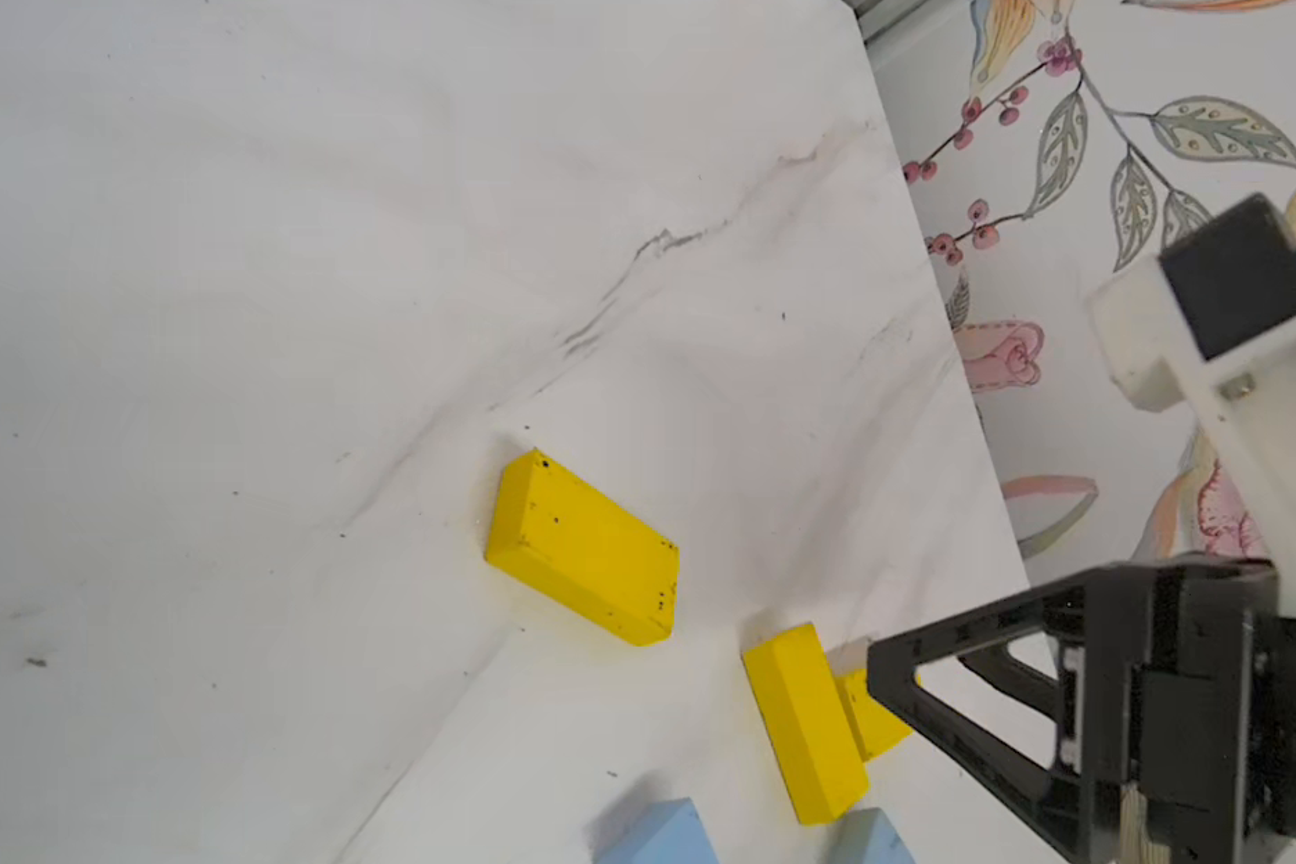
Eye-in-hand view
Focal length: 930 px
### Determine the physical width of the yellow block at pixel 564,543. Give it in cm. Number only.
3.2

### depth from camera for the yellow block at pixel 564,543
Give it in cm. Number only.
25.5

